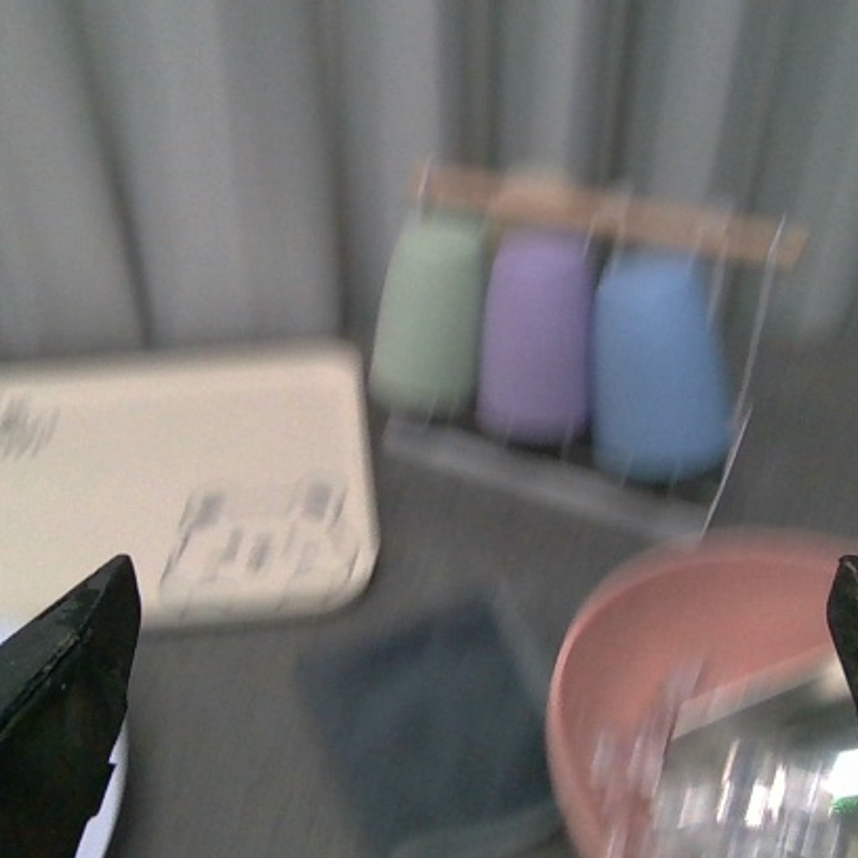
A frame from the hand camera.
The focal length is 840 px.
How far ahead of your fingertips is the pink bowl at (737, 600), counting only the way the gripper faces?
8 in.
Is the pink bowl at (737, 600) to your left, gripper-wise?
Nope.
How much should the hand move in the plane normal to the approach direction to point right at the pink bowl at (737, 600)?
6 in to the right, 8 in down.
